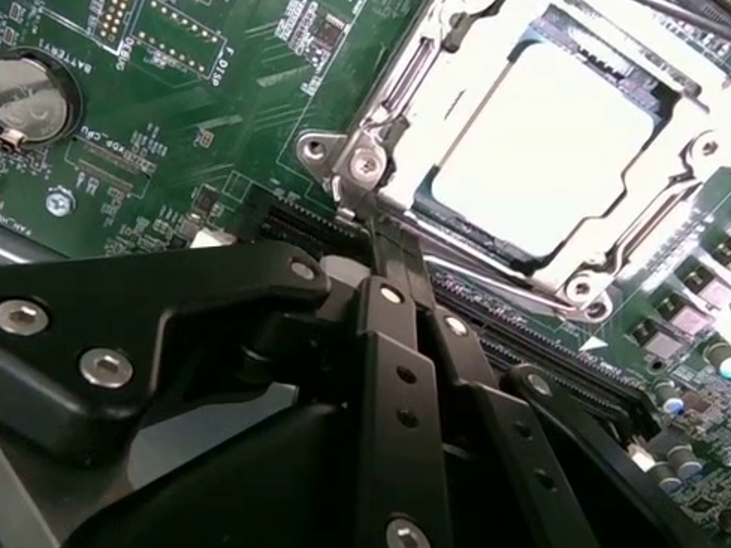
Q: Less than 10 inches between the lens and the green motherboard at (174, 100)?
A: Yes.
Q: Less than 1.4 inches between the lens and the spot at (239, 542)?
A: No.
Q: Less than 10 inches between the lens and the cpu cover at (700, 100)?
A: Yes.
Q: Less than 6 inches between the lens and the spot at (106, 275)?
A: Yes.
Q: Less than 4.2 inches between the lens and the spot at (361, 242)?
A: No.
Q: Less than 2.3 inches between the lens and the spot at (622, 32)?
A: No.
